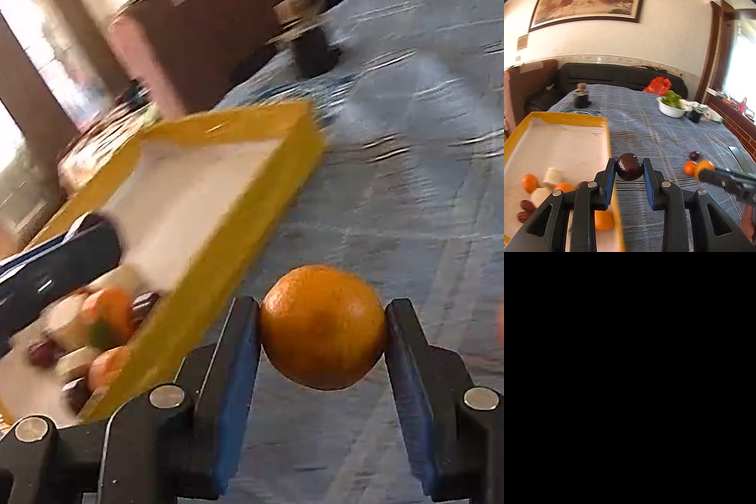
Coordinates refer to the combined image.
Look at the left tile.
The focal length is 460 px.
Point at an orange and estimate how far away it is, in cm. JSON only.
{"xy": [322, 327], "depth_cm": 10.8}
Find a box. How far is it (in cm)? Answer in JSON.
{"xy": [250, 192], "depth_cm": 30.4}
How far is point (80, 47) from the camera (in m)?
3.00
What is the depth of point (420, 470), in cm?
7.3
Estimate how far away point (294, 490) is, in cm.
16.7
